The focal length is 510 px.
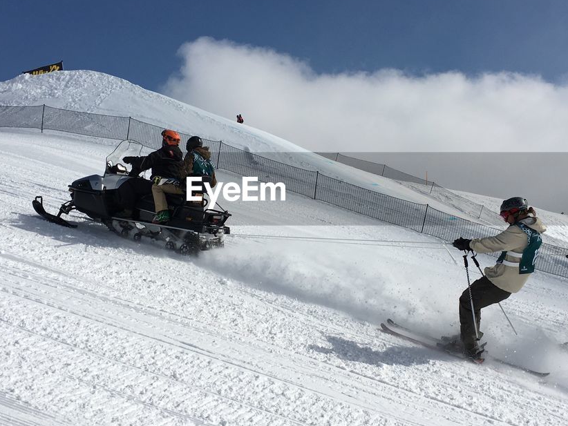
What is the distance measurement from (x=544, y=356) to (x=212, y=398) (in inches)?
150

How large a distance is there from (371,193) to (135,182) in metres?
13.7

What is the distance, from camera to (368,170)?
119ft

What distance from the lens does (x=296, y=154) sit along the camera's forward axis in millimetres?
30155

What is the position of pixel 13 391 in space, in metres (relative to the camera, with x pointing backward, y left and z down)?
(-3.77, 1.93, 1.27)

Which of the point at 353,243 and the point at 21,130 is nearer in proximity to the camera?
the point at 353,243

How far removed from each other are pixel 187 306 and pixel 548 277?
10.3 m

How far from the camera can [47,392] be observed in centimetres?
382

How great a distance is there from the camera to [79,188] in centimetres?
845

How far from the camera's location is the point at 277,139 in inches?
1486

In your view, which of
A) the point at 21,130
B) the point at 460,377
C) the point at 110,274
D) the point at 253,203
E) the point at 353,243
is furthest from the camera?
the point at 21,130

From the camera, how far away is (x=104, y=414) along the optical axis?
12.1 ft

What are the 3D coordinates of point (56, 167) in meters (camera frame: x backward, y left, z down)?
(-15.71, 6.92, -1.40)

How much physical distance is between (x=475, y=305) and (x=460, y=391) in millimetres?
1120

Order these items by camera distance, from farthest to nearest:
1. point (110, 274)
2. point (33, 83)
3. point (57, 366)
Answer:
1. point (33, 83)
2. point (110, 274)
3. point (57, 366)

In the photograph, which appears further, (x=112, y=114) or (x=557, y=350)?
(x=112, y=114)

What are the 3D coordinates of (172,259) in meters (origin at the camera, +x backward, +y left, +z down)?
(-7.80, 1.68, 0.69)

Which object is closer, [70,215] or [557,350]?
[557,350]

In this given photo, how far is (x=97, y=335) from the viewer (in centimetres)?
490

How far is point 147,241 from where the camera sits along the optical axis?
8.40 m

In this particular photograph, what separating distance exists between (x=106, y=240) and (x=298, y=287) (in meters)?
3.21

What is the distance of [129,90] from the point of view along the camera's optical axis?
4054cm

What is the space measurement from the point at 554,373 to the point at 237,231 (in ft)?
22.2
